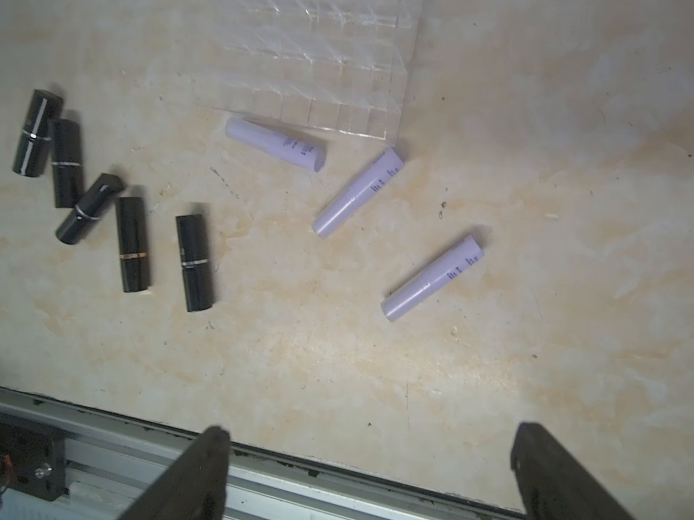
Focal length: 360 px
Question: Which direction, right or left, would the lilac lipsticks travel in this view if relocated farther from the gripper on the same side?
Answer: right

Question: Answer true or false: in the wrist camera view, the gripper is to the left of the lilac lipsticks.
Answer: true

